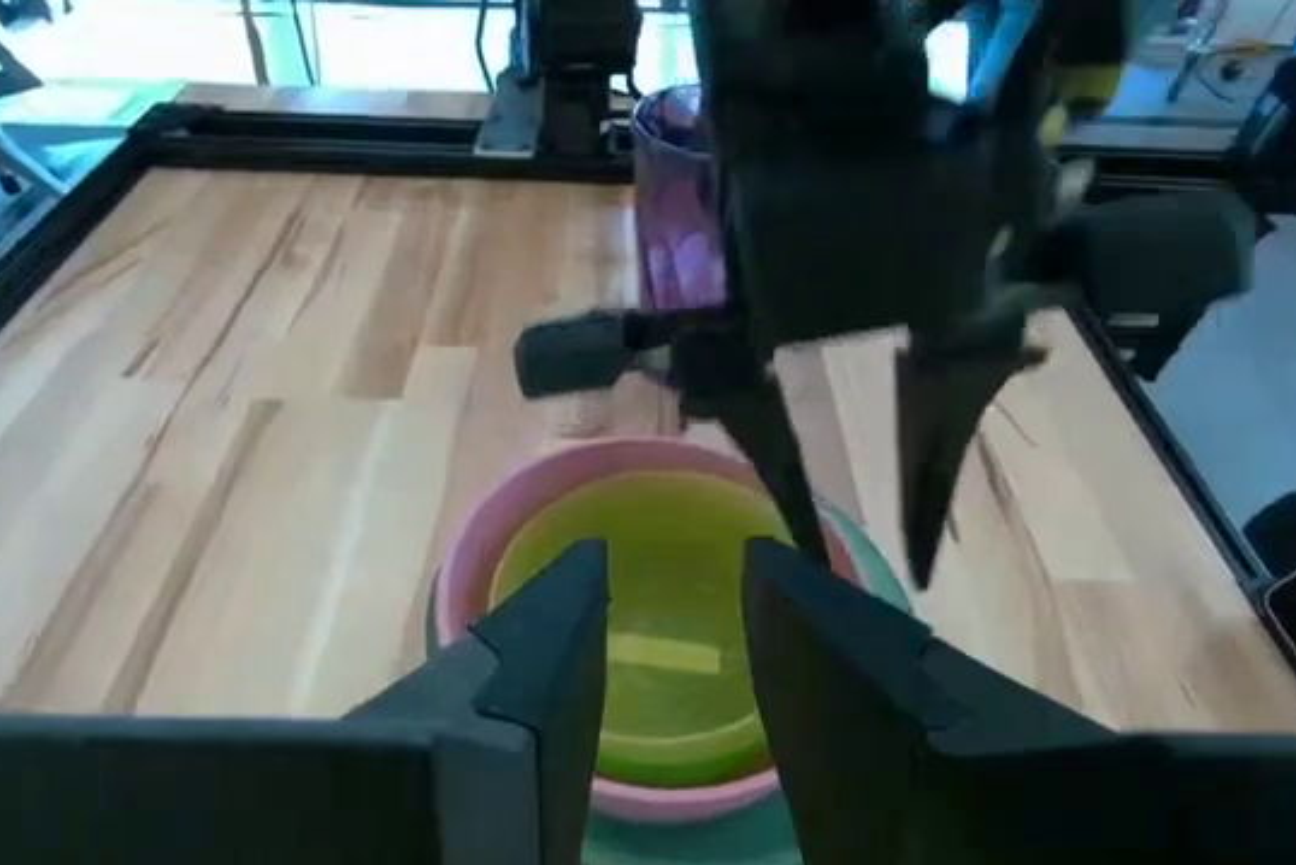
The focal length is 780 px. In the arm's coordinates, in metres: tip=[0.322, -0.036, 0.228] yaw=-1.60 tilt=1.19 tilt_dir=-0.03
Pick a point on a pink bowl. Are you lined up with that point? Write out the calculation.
Pink bowl: pixel (473, 536)
Spot straight below the gripper: below the image
Gap right in the image: about -0.061 m
Gap up in the image: about 0.122 m
Image right, in the arm's axes = (cos(yaw), sin(yaw)) = (cos(-1.60), sin(-1.60)) = (-0.029, -1.000)
Image up, in the arm's axes = (-sin(yaw), cos(yaw)) = (1.000, -0.029)
Move = gap right * image right + gap up * image up = -0.061 * (-0.029, -1.000) + 0.122 * (1.000, -0.029) = (0.124, 0.057) m
Goal = tip + move = (0.322, -0.036) + (0.124, 0.057) = (0.446, 0.021) m
Length of the move = sqrt(0.124^2 + 0.057^2) = 0.136 m
Lined up (within 0.02 m)? 0.136 >= 0.02, so no
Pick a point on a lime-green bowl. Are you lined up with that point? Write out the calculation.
Lime-green bowl: pixel (658, 579)
Spot straight below the gripper: below the image
Gap right in the image: about 0.010 m
Gap up in the image: about 0.134 m
Image right, in the arm's axes = (cos(yaw), sin(yaw)) = (cos(-1.60), sin(-1.60)) = (-0.029, -1.000)
Image up, in the arm's axes = (-sin(yaw), cos(yaw)) = (1.000, -0.029)
Move = gap right * image right + gap up * image up = 0.010 * (-0.029, -1.000) + 0.134 * (1.000, -0.029) = (0.134, -0.014) m
Goal = tip + move = (0.322, -0.036) + (0.134, -0.014) = (0.456, -0.050) m
Length of the move = sqrt(0.134^2 + (-0.014)^2) = 0.135 m
Lined up (within 0.02 m)? 0.135 >= 0.02, so no
